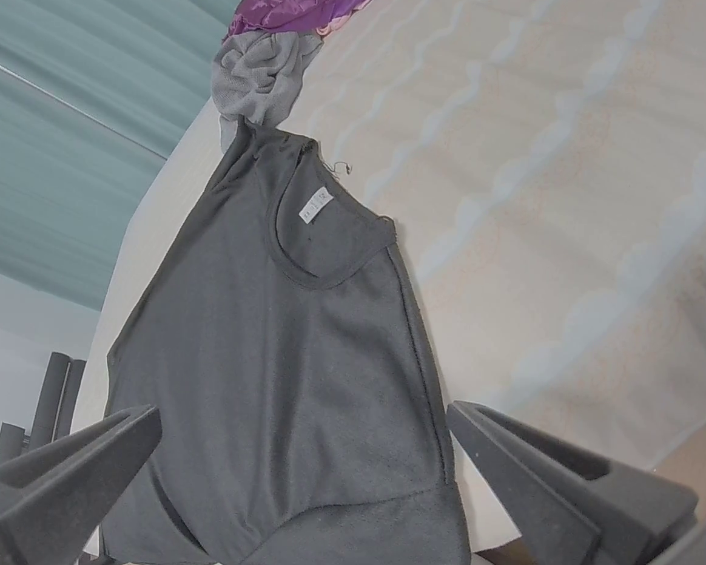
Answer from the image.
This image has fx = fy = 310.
Estimate the extra distance from the camera to point (37, 267) compared with point (417, 292).
1519 millimetres
How far from the camera would you say point (141, 66) is?
1106 millimetres
Tell me how far into the scene point (38, 391) sits, measured from the camera.
1555 millimetres
What's the camera's distance to point (124, 438)?
66 millimetres
